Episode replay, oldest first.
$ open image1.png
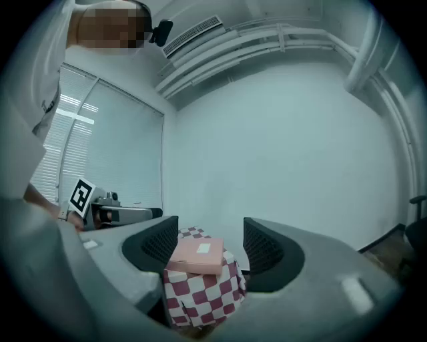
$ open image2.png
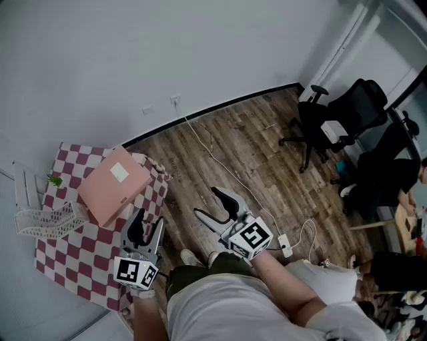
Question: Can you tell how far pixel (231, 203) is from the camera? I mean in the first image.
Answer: 1.07 m

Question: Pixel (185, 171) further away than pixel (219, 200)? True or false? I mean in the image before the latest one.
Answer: True

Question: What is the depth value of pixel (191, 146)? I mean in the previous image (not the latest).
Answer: 1.45 m

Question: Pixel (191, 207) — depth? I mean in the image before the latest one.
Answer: 1.32 m

